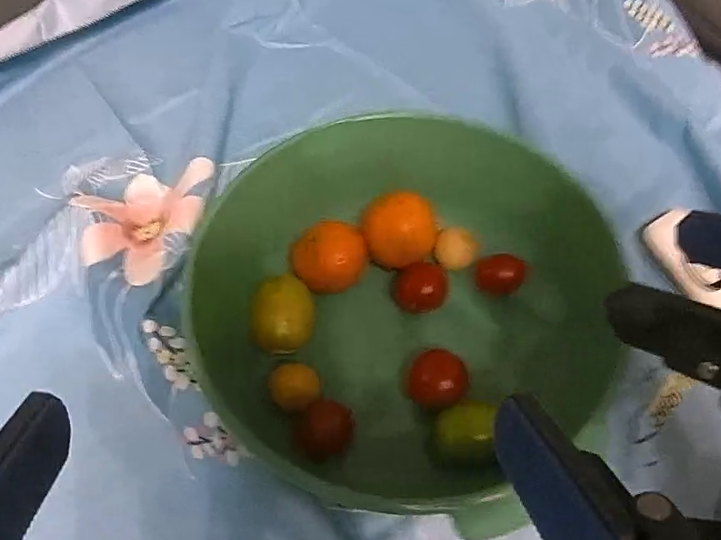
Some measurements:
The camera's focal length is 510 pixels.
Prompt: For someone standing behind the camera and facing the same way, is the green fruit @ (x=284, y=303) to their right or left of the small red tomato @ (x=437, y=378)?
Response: Left.

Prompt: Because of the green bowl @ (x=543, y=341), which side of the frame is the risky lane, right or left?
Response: Right.

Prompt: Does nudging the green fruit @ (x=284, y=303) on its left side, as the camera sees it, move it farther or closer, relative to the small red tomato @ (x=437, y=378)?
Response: Closer.

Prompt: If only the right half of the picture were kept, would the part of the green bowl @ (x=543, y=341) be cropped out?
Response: No.

